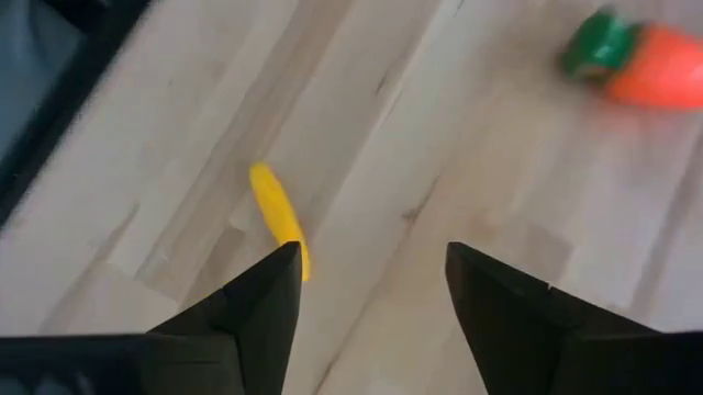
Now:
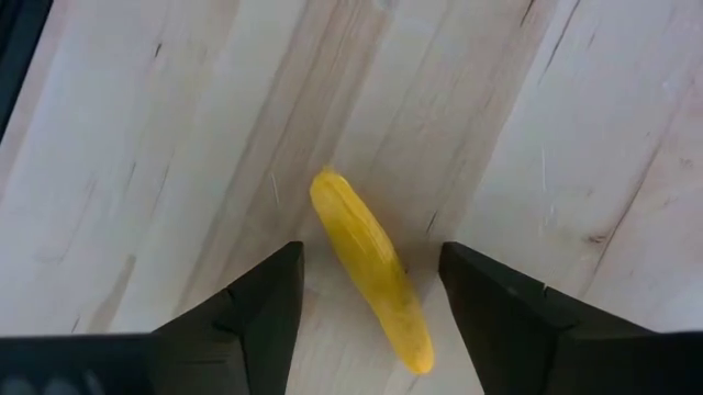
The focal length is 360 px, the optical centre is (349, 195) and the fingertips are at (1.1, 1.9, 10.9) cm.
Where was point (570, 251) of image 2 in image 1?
[394, 223]
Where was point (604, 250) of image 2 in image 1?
[413, 223]
